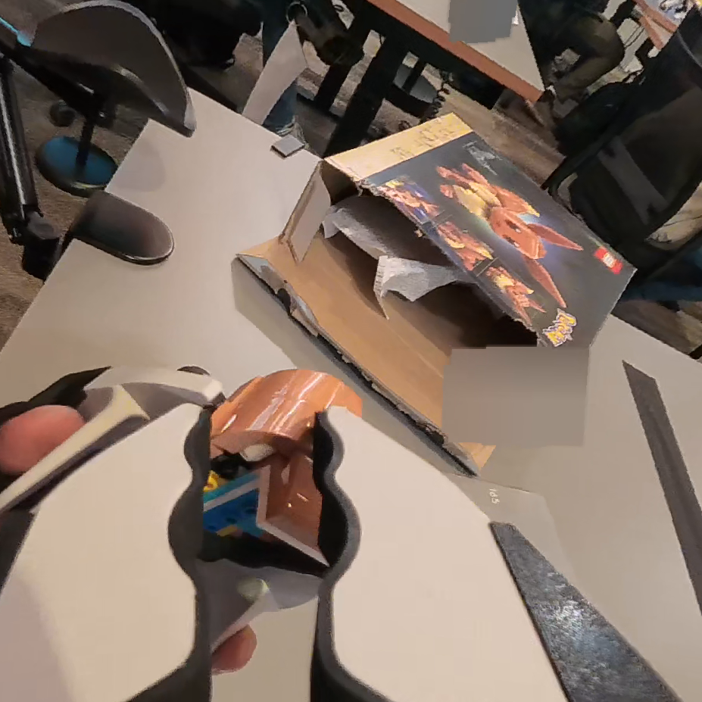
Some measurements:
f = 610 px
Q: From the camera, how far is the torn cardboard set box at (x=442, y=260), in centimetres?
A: approx. 56.3 cm
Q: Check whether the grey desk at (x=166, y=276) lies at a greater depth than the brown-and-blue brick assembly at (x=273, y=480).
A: yes
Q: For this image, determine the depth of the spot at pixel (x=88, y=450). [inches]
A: approx. 6.0 in
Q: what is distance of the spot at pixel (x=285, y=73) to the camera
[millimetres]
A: approx. 1790 mm
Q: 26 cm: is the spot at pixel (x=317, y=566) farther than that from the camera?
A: no
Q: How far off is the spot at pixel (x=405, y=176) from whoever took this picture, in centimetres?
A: approx. 57.2 cm
